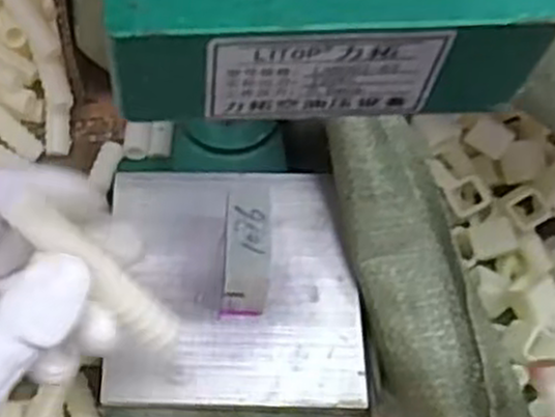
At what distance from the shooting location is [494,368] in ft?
1.26

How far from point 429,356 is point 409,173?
8.5cm

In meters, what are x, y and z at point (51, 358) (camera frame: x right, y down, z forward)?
(-0.079, 0.052, 0.278)

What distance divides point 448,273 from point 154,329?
0.537ft

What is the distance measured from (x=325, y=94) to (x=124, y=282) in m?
0.12

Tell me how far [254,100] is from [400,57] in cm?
3.2

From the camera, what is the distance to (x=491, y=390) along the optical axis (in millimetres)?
380

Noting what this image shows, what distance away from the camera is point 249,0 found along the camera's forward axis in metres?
0.17

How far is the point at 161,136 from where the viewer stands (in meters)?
0.47

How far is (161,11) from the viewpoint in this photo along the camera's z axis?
0.16 m

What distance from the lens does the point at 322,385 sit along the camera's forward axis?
383 millimetres

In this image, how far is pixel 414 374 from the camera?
0.39 meters

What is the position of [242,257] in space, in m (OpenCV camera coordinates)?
(-0.016, 0.021, 0.360)

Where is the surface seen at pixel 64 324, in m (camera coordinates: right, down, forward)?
(-0.068, 0.037, 0.257)

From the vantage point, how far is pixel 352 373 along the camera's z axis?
38.6 centimetres

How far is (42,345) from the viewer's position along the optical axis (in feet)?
0.83
